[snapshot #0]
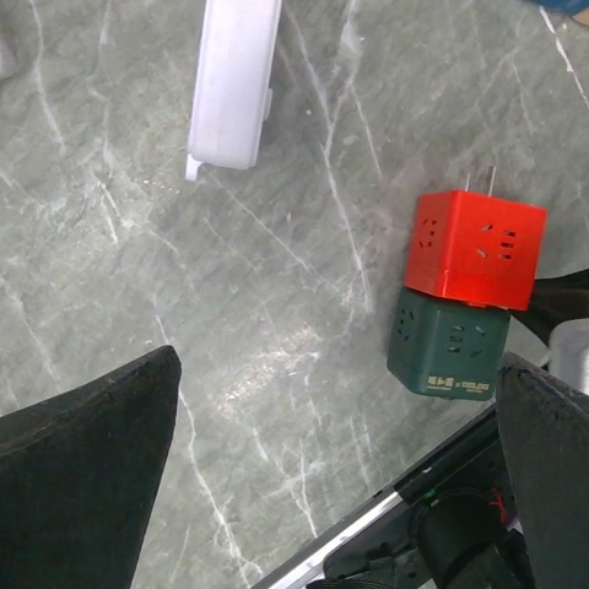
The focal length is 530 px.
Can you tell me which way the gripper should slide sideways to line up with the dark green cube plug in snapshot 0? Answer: right
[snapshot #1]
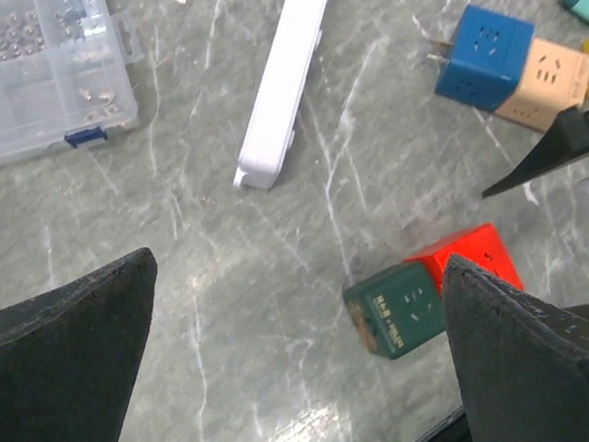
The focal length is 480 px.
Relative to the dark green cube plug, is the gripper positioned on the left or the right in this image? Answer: left
